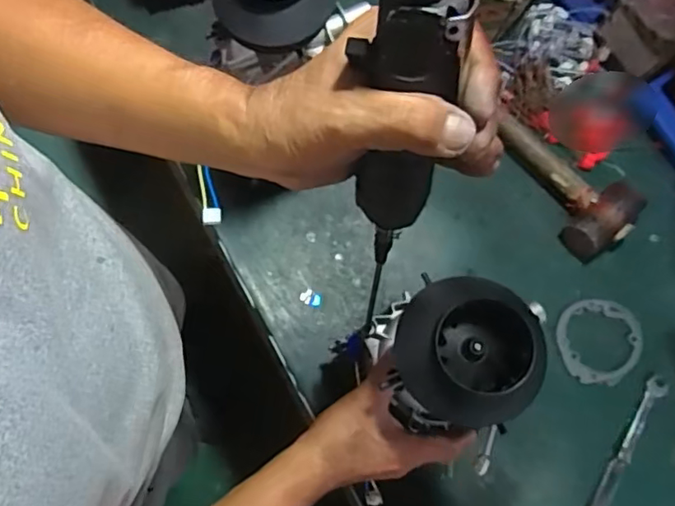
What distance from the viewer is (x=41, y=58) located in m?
0.315

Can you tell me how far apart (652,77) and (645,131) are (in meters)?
0.067

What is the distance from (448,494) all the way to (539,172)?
42.3 cm

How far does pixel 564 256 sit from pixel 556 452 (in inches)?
9.76

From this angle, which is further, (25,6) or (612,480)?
(612,480)

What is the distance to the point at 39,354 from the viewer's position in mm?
242

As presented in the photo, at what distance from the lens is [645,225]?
81.9 centimetres

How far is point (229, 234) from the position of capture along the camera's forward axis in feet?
2.452

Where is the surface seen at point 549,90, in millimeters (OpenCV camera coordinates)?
(280, -220, 843)

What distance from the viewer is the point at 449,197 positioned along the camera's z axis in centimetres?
79.4

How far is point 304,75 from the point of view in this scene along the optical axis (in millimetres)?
299

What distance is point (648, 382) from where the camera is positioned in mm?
748

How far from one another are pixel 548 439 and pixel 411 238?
0.297 metres

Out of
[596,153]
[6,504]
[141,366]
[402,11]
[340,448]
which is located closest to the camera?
[6,504]

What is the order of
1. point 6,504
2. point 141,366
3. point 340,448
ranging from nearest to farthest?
point 6,504 < point 141,366 < point 340,448

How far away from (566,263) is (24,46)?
68.3 cm

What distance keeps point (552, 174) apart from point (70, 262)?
64.1 centimetres

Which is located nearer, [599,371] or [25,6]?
[25,6]

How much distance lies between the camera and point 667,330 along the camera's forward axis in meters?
0.781

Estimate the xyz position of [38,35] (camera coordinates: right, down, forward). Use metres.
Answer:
(-0.174, -0.126, 0.314)

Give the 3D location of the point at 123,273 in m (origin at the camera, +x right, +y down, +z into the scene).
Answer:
(-0.139, 0.013, 0.349)

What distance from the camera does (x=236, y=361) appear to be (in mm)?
1412

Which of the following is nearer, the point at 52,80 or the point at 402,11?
the point at 402,11
